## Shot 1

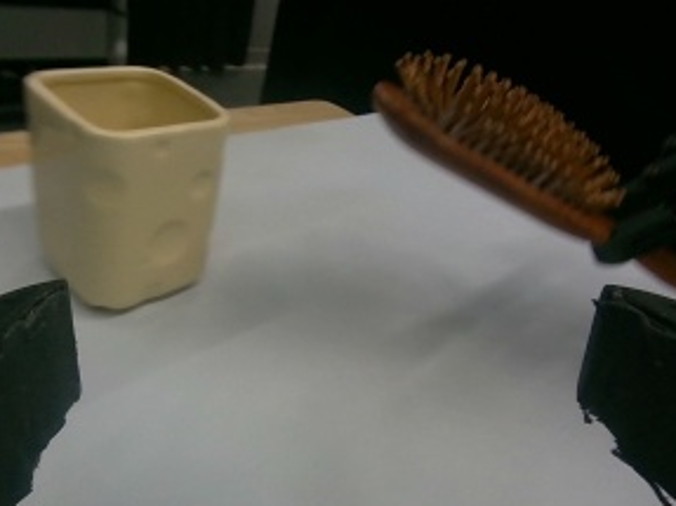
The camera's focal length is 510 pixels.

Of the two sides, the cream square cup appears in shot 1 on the left.
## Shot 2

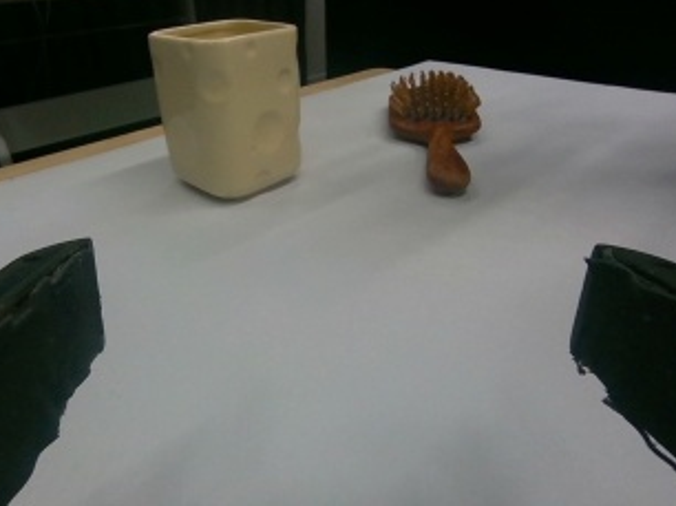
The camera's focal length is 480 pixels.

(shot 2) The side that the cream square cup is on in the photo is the left.
